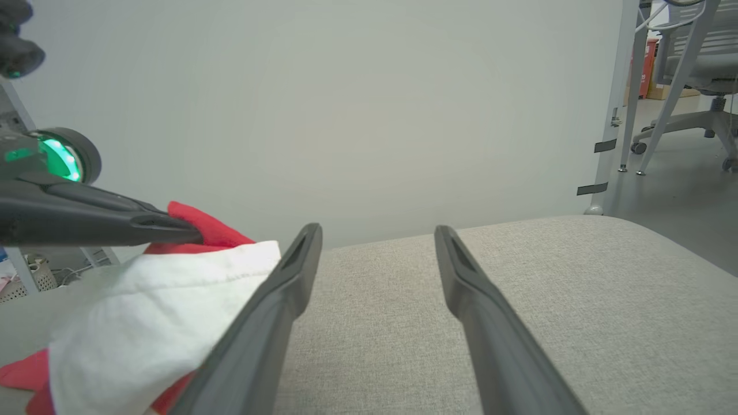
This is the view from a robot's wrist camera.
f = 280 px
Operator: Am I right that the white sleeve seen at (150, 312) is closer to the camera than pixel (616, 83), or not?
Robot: Yep.
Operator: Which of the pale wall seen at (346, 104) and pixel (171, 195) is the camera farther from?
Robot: pixel (171, 195)
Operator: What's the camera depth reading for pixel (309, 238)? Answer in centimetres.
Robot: 10.0
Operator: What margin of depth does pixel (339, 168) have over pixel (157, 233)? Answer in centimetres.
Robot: 47.1
